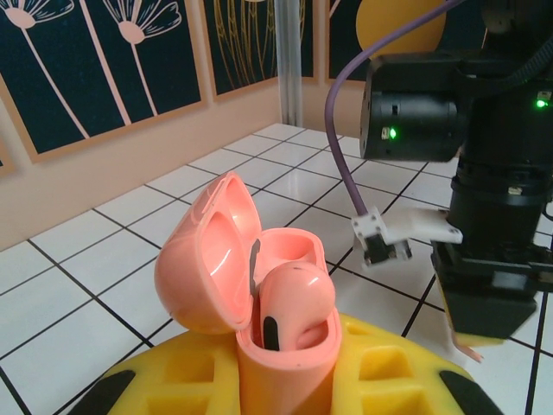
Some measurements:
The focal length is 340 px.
### If a push sent the lid seen at <204, 277> sliding toward the salmon-pink earbud seen at <296, 291>, which direction would it head from the camera's viewpoint, right or left?
A) left
B) right
B) right

### Suppose the robot spins its wrist half a turn around the camera's viewing axis. Would the salmon-pink earbud seen at <296, 291> then appear left or right of the lid seen at <204, 277>?
A) right
B) left
B) left

